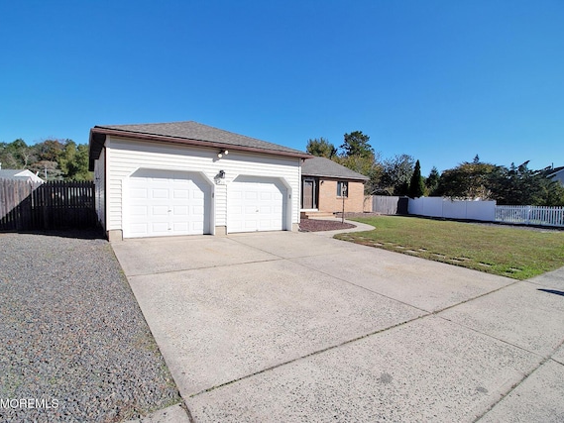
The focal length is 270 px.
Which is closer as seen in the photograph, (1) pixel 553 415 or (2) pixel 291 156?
(1) pixel 553 415

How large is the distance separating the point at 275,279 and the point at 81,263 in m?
4.23

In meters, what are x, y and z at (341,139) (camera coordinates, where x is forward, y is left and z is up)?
(54.60, -11.78, 14.34)

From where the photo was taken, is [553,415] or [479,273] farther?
[479,273]

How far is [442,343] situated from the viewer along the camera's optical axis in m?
3.10

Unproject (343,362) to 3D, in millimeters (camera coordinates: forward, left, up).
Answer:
(2666, -595, -1462)

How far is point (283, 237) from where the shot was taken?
1028 centimetres

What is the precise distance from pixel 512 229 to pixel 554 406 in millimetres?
17272

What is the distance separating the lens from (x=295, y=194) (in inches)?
469

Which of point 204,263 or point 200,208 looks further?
point 200,208

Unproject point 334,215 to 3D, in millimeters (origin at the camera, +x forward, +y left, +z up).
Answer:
(19972, -3809, -297)

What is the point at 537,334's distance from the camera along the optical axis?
3.42 m

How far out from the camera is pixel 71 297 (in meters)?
3.94

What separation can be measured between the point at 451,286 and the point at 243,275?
393cm

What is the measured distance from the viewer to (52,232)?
9.77m

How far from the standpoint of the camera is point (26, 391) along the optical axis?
204cm

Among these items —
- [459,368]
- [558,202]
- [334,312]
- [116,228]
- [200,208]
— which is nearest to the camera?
[459,368]

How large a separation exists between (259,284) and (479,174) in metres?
27.3

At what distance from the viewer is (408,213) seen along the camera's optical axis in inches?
1092

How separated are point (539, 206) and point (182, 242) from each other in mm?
22692

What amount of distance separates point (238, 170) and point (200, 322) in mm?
7665

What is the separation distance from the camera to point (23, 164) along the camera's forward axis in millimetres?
49764

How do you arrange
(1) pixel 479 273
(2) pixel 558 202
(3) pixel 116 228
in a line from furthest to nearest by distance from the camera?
(2) pixel 558 202 → (3) pixel 116 228 → (1) pixel 479 273
